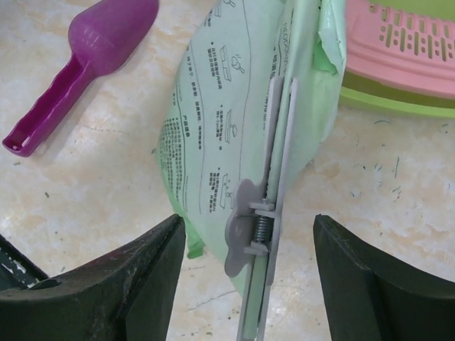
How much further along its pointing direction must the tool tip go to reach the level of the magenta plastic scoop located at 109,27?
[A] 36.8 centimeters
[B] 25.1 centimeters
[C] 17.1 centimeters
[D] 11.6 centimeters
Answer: B
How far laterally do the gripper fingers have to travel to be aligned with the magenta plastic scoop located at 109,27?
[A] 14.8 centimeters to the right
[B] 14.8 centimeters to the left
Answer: B
